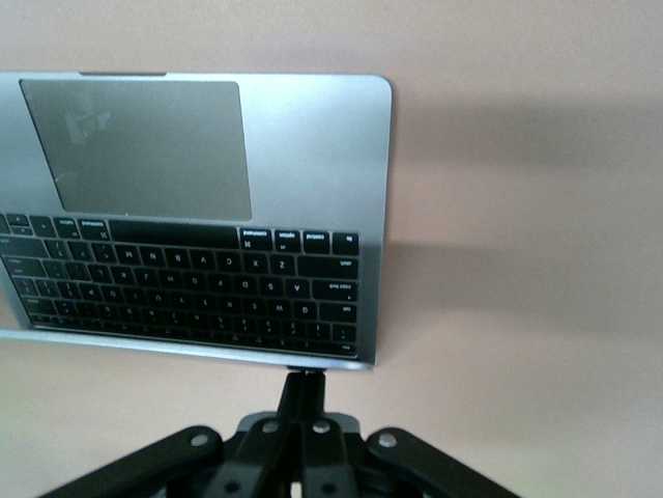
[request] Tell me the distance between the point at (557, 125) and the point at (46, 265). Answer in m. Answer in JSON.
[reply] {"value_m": 0.360}
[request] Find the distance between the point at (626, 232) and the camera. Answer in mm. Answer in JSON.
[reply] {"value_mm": 240}
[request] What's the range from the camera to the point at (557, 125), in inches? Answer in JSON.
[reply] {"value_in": 8.5}
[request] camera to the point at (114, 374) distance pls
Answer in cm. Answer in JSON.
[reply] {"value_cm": 35.9}
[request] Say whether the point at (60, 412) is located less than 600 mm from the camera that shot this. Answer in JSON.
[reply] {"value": true}
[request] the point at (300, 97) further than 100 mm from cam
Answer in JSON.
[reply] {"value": true}
